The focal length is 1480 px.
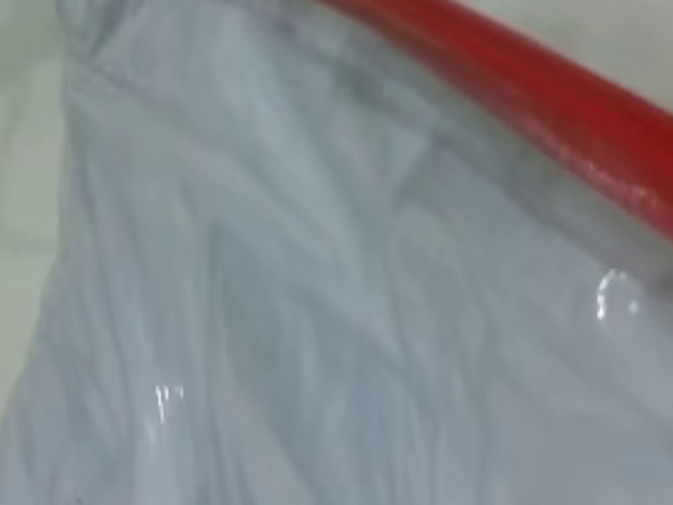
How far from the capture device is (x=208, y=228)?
39.8cm

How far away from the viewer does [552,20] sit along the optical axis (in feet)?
1.30

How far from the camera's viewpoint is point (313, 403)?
0.35 m

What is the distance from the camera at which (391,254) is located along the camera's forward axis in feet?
1.14

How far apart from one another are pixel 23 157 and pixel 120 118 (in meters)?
0.07

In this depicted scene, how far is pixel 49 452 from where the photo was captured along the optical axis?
0.40 m

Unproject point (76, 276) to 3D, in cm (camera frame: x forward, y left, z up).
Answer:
(43.5, 7.7, -0.7)

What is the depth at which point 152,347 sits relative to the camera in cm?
39.4

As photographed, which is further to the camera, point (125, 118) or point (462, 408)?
point (125, 118)

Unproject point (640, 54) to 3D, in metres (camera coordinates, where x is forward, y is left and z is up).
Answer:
(0.366, -0.073, 0.048)

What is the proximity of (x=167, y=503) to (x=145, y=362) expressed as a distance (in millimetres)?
45

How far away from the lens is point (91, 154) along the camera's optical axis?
0.46 metres

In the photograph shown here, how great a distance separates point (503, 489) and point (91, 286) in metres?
0.17

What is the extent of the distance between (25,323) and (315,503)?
148 mm

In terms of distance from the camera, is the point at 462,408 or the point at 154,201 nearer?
the point at 462,408

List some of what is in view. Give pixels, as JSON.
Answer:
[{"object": "zipper", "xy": [544, 125]}]

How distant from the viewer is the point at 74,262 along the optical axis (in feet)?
1.45
